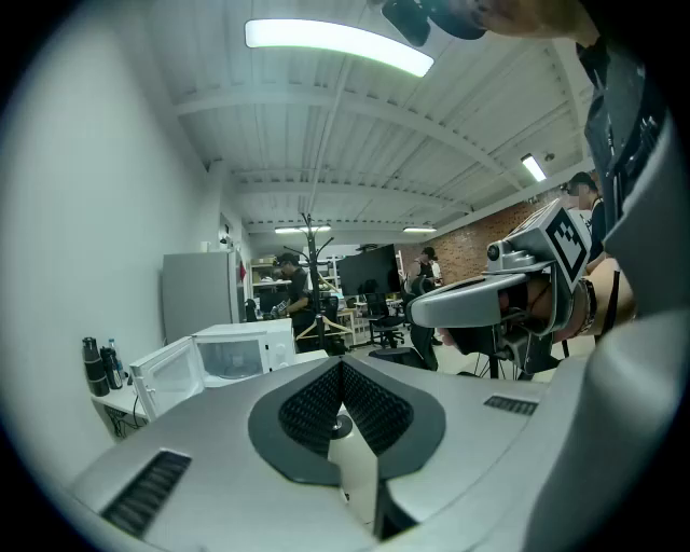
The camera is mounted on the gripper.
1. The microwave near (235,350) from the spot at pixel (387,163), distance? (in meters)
2.805 meters
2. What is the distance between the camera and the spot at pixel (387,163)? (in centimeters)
213.6 centimeters
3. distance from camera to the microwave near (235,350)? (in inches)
27.7 inches
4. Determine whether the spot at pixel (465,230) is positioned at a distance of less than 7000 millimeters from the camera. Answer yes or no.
yes
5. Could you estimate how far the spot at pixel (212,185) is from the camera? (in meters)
1.452 meters
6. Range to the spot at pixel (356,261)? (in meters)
2.922 meters
